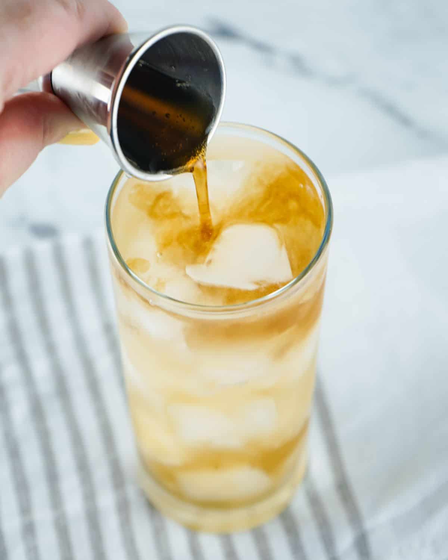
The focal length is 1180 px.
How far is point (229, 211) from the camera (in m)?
0.390
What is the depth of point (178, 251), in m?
0.372
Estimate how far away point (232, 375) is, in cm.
35.8
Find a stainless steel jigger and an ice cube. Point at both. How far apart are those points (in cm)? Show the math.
Stainless steel jigger: at (141, 95), depth ≈ 34.6 cm
Ice cube: at (243, 258), depth ≈ 36.8 cm
Gap across the image ≈ 5.7 cm
Depth gap = 36.8 - 34.6 = 2.2 cm
Total distance = √(gap across the image² + depth gap²) = √(5.7² + 2.2²) = 6.1 cm
